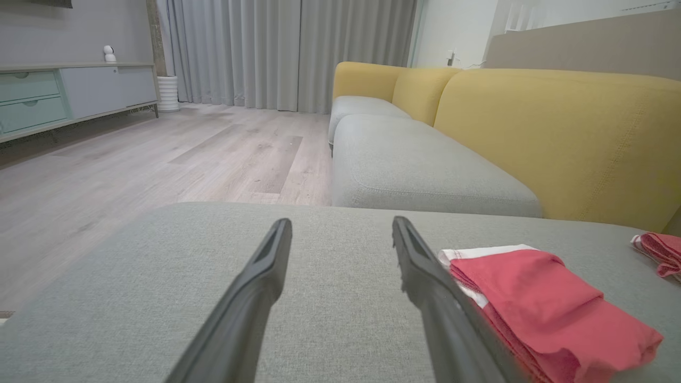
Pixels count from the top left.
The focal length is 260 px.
The spot at pixel (436,159) has a depth from the camera of 2.7 ft.
The spot at pixel (308,193) is farther from the camera than the spot at pixel (520,225) by 2.9 ft.
Going straight from the spot at pixel (203,79) to the spot at pixel (235,75) covers 1.5 ft.
From the viewpoint of this photo, the spot at pixel (235,75) is 11.5 ft away.
distance from the spot at pixel (436,159) to the spot at pixel (376,122) is roughly 2.0 ft
The spot at pixel (203,79) appears at a camera distance of 11.5 ft.
Comparing the spot at pixel (376,122) with the spot at pixel (287,83), the object at greater depth is the spot at pixel (287,83).
A straight line from the spot at pixel (287,83) to the spot at pixel (308,193) would be 9.2 ft long.
